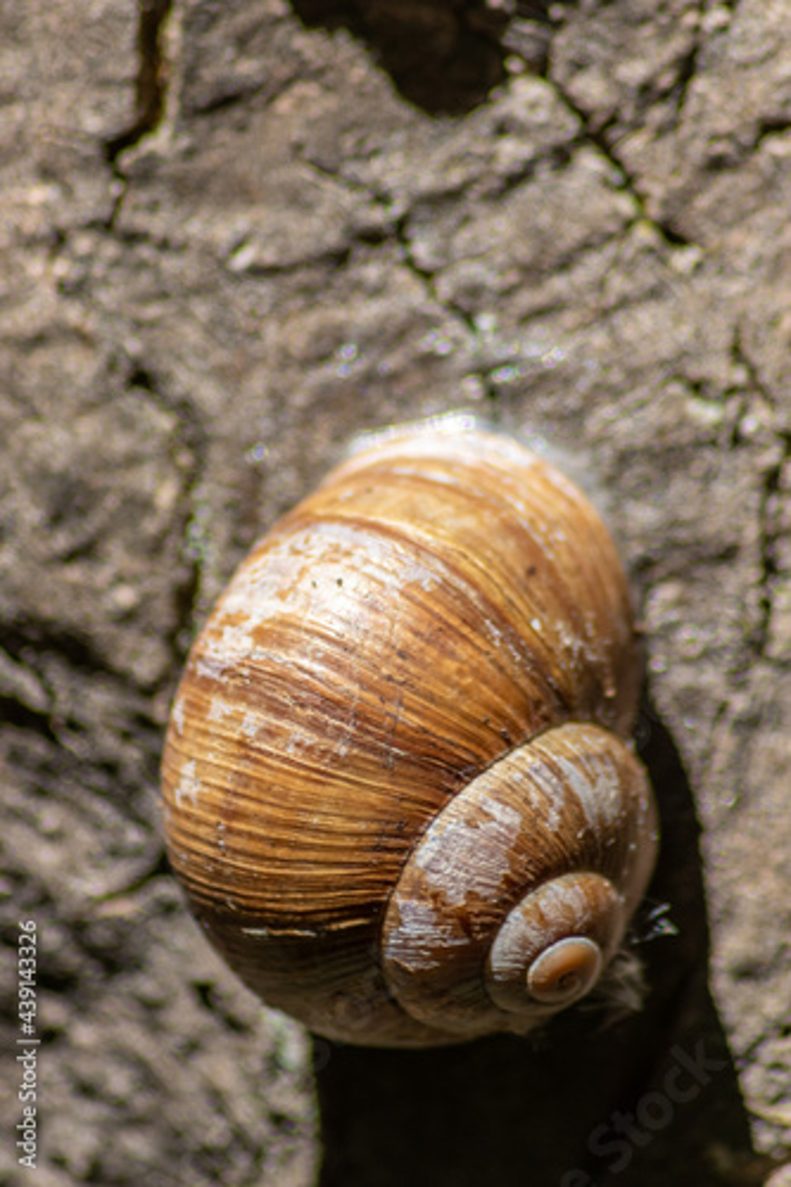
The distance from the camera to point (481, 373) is 13 cm.
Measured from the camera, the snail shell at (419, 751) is 10 cm away.
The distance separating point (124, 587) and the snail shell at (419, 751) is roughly 4 cm.
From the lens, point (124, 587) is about 13 cm away.
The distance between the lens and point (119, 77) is 13 cm.
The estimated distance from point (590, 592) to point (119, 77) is 6 cm.
